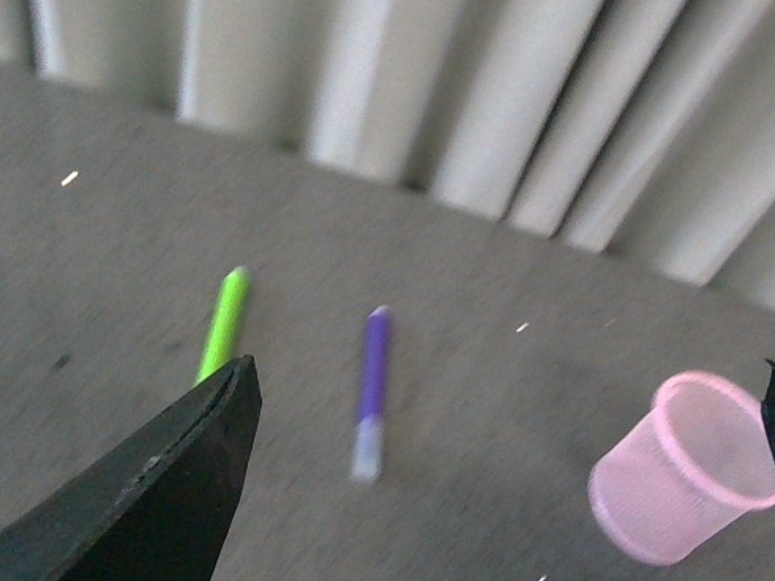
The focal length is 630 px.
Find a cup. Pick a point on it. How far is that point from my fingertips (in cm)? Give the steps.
Where the fingertips would meet: pixel (505, 384), depth ≈ 10.2 cm
Cup: pixel (693, 468), depth ≈ 35.2 cm
Ahead = object depth − fingertip depth = 35.2 − 10.2 = 25.0 cm
Right of the fingertips ≈ 12.8 cm
Down from the fingertips ≈ 10.0 cm
Distance = √(ahead² + right² + down²) = √(25.0² + 12.8² + 10.0²) = 29.8 cm
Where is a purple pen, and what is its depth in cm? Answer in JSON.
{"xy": [366, 457], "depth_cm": 39.2}
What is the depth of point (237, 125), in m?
0.613
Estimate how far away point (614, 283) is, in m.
0.624
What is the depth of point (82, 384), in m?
0.368
